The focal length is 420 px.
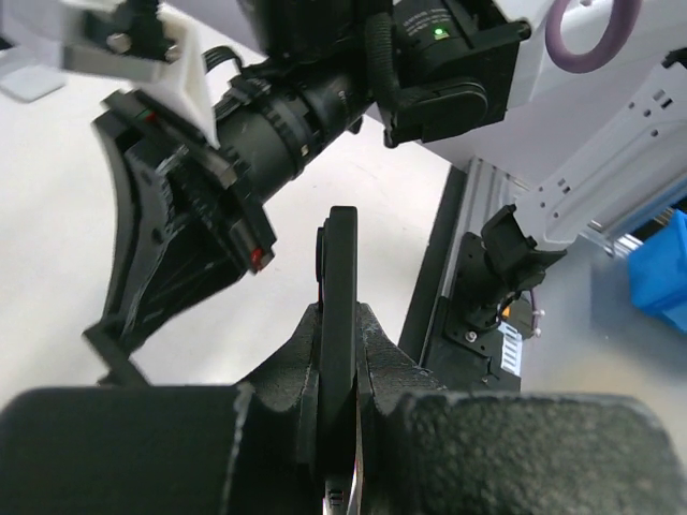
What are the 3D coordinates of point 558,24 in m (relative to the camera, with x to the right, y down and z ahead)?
(0.116, -0.131, 0.227)

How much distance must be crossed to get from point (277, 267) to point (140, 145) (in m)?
0.323

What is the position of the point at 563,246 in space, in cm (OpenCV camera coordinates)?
(23.8, -2.0, 45.9)

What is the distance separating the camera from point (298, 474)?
0.061 metres

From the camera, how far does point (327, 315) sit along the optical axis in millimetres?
99

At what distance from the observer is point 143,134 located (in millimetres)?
185

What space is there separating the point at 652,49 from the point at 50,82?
622mm

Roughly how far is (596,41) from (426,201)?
0.430 meters

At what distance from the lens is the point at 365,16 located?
209mm

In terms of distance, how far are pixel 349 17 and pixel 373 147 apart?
0.498m

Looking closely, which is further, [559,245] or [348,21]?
[559,245]

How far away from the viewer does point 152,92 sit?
178 millimetres

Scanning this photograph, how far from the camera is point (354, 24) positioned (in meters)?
0.210

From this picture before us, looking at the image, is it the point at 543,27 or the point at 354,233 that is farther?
the point at 543,27

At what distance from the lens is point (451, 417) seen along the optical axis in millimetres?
32

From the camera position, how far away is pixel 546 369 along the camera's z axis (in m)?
0.568

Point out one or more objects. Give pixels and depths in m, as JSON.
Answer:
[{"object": "phone", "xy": [341, 258], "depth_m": 0.108}]

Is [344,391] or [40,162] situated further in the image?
[40,162]
